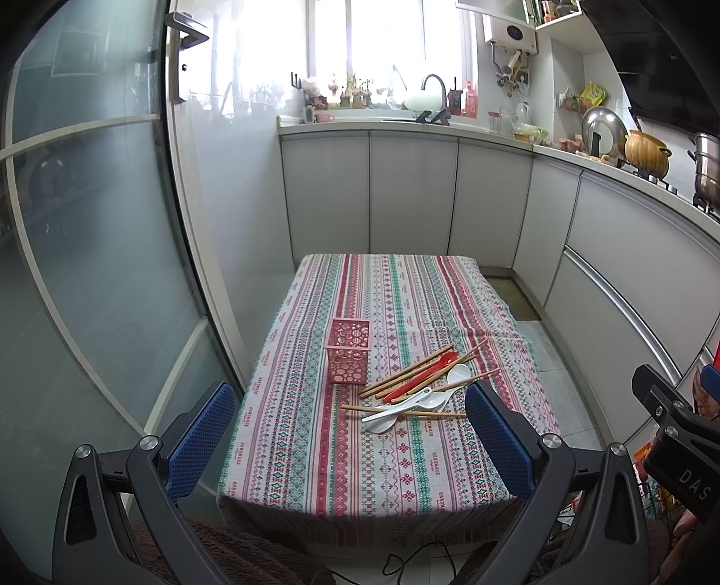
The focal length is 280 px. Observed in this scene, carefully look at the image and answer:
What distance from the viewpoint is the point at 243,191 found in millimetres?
813

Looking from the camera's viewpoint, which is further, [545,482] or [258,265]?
[258,265]

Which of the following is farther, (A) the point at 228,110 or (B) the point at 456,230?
(B) the point at 456,230

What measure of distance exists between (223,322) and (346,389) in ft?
0.921

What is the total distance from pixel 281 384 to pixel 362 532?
31.9cm

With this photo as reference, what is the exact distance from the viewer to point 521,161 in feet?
3.370

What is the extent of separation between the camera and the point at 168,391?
0.334 m

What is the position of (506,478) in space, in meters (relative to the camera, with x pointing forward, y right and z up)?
(0.069, 0.052, -0.059)

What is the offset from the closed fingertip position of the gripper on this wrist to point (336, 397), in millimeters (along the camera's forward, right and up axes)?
(353, -28, -135)

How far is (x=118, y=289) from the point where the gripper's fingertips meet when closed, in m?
0.318

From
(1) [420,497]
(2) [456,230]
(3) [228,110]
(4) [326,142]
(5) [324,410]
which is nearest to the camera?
(1) [420,497]

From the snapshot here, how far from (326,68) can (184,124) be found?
64.13 inches

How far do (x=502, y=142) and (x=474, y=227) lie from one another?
466 millimetres

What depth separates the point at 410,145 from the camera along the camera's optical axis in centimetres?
106.4

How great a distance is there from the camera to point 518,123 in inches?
45.83

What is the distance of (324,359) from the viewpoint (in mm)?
560

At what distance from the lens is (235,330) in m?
0.574

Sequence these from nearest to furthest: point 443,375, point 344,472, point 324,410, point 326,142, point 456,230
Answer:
point 344,472 < point 324,410 < point 443,375 < point 326,142 < point 456,230

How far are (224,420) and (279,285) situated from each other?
47.27 inches

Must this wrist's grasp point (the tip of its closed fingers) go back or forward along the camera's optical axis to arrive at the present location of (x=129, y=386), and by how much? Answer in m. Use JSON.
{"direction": "forward", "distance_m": 0.130}

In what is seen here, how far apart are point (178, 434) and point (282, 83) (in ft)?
4.764

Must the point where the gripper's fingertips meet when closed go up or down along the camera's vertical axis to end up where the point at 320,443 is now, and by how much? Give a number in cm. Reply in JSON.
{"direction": "down", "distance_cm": 19.1}

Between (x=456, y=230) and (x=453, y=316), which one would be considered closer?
(x=453, y=316)

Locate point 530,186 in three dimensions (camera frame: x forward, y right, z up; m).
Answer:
(1.088, 0.897, 0.589)

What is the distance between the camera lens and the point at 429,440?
1.330 ft

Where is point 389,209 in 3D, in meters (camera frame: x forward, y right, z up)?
(1.251, 0.178, 0.448)

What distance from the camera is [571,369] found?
0.856m
